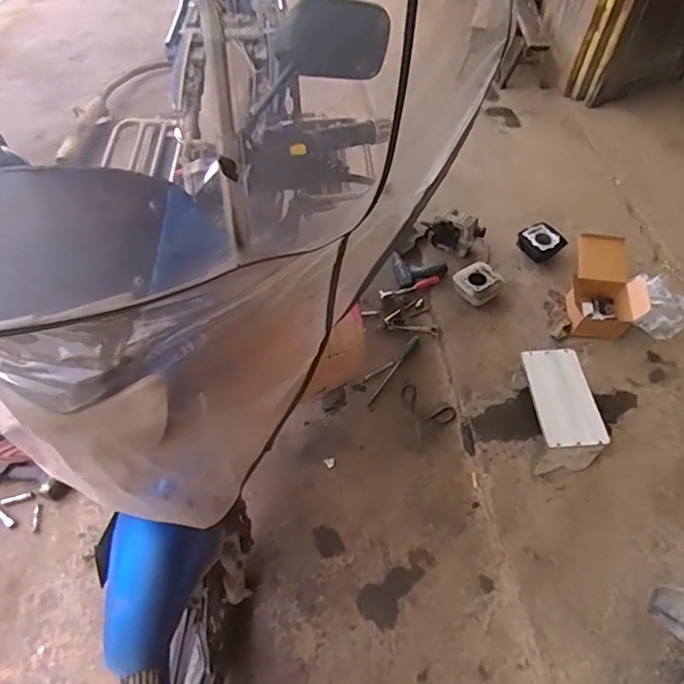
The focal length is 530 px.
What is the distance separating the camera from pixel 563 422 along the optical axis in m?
1.416

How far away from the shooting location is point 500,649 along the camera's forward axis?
1305mm

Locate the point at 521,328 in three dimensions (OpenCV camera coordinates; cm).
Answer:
(62.7, -4.6, 183.1)

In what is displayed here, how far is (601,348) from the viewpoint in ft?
5.790

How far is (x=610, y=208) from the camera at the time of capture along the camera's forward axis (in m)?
2.218

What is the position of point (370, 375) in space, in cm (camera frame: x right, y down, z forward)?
(9.6, 11.3, 177.6)

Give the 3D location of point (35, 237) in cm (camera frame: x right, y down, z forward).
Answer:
(-35.9, -12.2, 62.7)

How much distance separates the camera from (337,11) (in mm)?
599

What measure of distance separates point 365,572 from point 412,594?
0.135 metres

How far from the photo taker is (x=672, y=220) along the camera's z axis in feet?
7.216

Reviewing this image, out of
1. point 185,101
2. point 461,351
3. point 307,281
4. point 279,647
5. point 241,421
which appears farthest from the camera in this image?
point 461,351

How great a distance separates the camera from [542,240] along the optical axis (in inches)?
77.40

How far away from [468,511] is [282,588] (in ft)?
1.798

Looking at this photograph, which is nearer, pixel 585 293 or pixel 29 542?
pixel 29 542

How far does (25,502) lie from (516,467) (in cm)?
142.3

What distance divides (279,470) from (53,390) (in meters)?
1.034

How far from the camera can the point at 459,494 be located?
151.9cm

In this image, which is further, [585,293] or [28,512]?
[585,293]

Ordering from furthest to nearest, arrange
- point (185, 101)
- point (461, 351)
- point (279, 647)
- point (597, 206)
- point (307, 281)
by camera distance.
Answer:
point (597, 206)
point (461, 351)
point (185, 101)
point (279, 647)
point (307, 281)

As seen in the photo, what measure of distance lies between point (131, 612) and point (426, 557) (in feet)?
2.752

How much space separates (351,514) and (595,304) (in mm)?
1096

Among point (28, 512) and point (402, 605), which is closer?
point (402, 605)

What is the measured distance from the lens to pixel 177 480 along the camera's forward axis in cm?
76.9
